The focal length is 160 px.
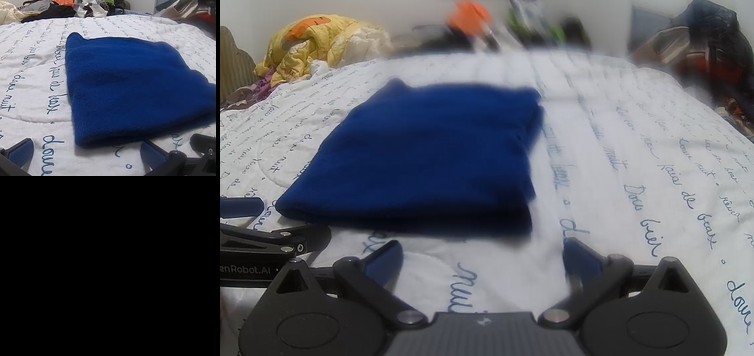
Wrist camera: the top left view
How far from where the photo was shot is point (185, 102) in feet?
0.614

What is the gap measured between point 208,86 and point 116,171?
186 millimetres

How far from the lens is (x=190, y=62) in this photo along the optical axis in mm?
373

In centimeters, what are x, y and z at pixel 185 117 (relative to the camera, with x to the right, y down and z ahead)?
(9.1, 3.1, 17.1)

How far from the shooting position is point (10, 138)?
0.141m

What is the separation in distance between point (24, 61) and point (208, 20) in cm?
189.6

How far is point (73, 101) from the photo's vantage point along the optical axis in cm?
17.9

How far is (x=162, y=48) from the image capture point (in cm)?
33.6

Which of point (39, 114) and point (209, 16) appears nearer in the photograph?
point (39, 114)

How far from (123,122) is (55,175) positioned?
0.260 feet

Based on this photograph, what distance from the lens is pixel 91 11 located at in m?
0.894

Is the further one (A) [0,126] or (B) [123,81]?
(B) [123,81]

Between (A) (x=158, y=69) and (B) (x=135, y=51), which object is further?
(B) (x=135, y=51)

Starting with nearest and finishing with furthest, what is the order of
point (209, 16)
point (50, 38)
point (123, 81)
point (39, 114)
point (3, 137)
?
point (3, 137) → point (39, 114) → point (123, 81) → point (50, 38) → point (209, 16)

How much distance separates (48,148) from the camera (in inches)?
5.45

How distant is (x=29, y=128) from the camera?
15.6 cm

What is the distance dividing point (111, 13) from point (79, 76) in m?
1.026

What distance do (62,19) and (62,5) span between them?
243mm

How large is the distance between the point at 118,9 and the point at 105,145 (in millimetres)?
1167

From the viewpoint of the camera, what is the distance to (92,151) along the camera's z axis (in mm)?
142

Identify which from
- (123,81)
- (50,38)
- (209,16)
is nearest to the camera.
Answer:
(123,81)

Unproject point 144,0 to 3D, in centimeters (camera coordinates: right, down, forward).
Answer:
(66.4, -152.3, 249.3)

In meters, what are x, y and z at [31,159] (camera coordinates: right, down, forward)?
(-0.068, 0.064, 0.125)
